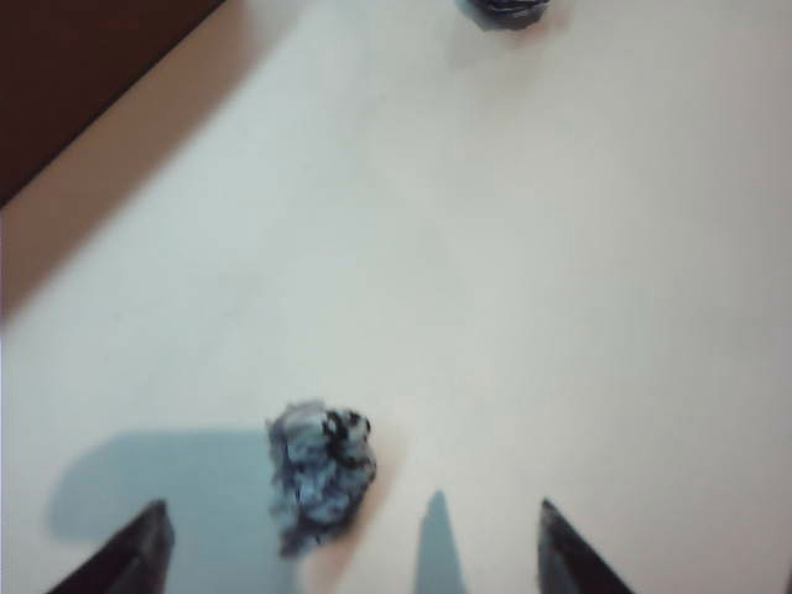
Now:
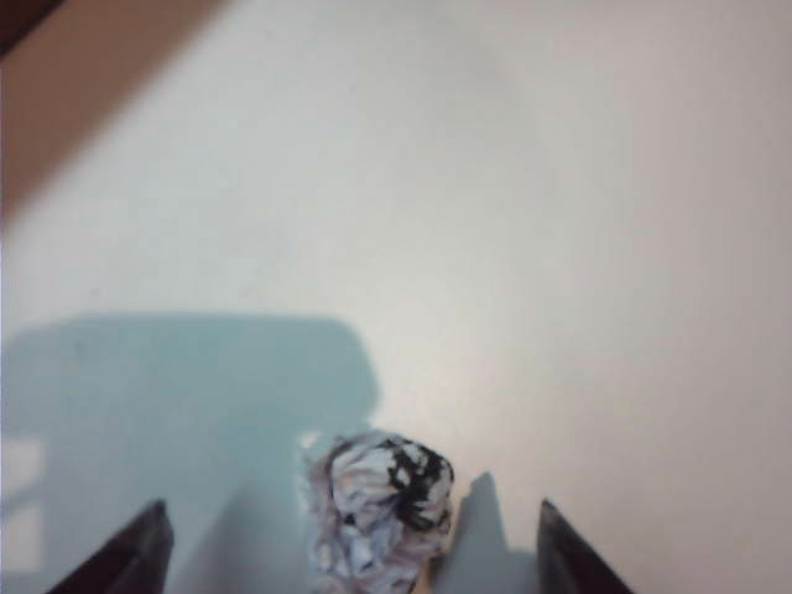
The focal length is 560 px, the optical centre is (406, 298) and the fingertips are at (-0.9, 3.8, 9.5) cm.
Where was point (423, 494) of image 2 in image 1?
[345, 436]
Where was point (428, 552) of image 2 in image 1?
[356, 488]
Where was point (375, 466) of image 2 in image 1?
[313, 421]
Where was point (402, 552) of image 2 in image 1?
[336, 487]
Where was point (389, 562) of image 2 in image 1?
[326, 495]
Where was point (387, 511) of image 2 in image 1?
[325, 457]
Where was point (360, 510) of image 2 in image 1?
[306, 458]
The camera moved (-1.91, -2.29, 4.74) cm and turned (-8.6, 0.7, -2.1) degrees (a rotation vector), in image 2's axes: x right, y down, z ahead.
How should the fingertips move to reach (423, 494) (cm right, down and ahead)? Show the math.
In image 1: (345, 436)
Lens distortion: small
Without the rotation = (345, 436) rotated by (8.6, -0.7, 2.1) degrees = (336, 347)
Shift in y = 347 − 494 = -147 px
Pixels from centre = 347 − 298 = 49 px
Depth = (focal length × move down − pixels from centre × move ahead) / shift = (560 × (-2.29) − 49 × 4.74) / (-147) = (-1282.4 − 232.26) / (-147) = -1514.66 / (-147) = 10.3 cm
Right of the camera = (x − centre x) × depth / focal length = (423 − 406) × 10.3 / 560 = 0.3 cm
Down from the camera = (y − centre y) × depth / focal length = (494 − 298) × 10.3 / 560 = 3.6 cm
Offset = (right, down, depth) − fingertips = (0.3, 3.6, 10.3) − (-0.9, 3.8, 9.5) = (1.2, -0.2, 0.8) cm
Would the fingertips close on that exact spot? maybe
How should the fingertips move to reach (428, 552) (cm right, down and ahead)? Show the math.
In image 1: (356, 488)
Lens distortion: small
Without the rotation = (356, 488) rotated by (8.6, -0.7, 2.1) degrees = (346, 396)
Shift in y = 396 − 552 = -156 px
Pixels from centre = 396 − 298 = 98 px
Depth = (focal length × move down − pixels from centre × move ahead) / shift = (560 × (-2.29) − 98 × 4.74) / (-156) = (-1282.4 − 464.52) / (-156) = -1746.92 / (-156) = 11.2 cm
Right of the camera = (x − centre x) × depth / focal length = (428 − 406) × 11.2 / 560 = 0.4 cm
Down from the camera = (y − centre y) × depth / focal length = (552 − 298) × 11.2 / 560 = 5.1 cm
Offset = (right, down, depth) − fingertips = (0.4, 5.1, 11.2) − (-0.9, 3.8, 9.5) = (1.3, 1.3, 1.7) cm
Would the fingertips close on that exact spot? no
